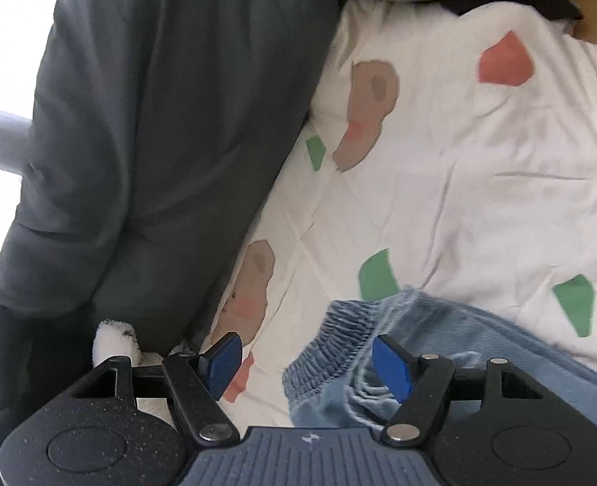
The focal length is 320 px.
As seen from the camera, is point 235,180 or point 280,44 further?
point 235,180

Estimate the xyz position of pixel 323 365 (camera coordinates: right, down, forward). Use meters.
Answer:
(0.023, 0.118, 0.293)

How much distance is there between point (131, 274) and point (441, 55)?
1.743 ft

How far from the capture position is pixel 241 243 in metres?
0.527

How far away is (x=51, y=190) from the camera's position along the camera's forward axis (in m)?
0.355

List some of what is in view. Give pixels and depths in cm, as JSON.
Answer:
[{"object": "small white fluffy toy", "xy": [115, 338], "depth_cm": 43.7}]

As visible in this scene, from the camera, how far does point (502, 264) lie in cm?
25.8

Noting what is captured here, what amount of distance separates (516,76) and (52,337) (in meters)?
0.771

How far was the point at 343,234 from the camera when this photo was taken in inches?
15.32

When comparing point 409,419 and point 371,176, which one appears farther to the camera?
point 371,176

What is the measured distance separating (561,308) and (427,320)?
0.437 feet

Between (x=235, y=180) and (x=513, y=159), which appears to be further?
(x=235, y=180)

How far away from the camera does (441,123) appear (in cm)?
30.8

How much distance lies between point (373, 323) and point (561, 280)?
18.5 cm

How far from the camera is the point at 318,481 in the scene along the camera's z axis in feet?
0.140

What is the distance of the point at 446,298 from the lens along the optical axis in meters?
0.290

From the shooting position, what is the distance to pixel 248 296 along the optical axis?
491 millimetres

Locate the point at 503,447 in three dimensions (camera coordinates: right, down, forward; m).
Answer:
(0.040, 0.040, 0.044)
